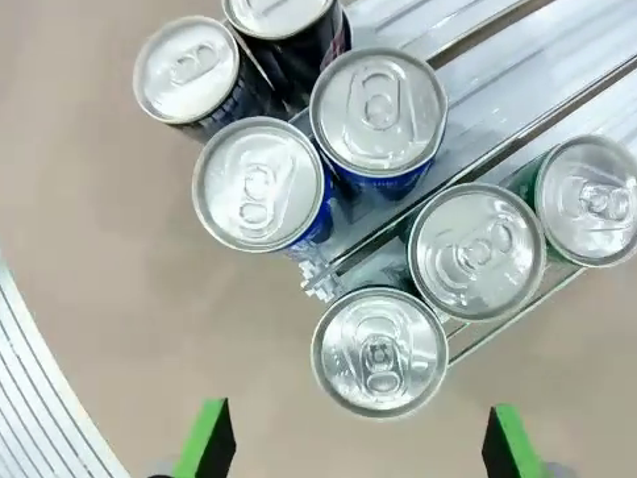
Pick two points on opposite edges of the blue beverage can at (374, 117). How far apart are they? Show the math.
Actual size ≈ 5.1 cm
Opposite edges: (312, 95), (441, 142)
Size in pixels = √((441 − 312)² + (142 − 95)²) = 137 px
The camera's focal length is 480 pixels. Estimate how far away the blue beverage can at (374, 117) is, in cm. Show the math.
Depth = focal length × actual size / size in pixels = 480 × 5.1 / 137 = 17.9 cm
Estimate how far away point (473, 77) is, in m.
0.29
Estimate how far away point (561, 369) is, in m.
0.31
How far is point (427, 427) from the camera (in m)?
0.32
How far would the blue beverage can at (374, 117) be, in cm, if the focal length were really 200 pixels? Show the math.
Depth = focal length × actual size / size in pixels = 200 × 5.1 / 137 = 7.4 cm
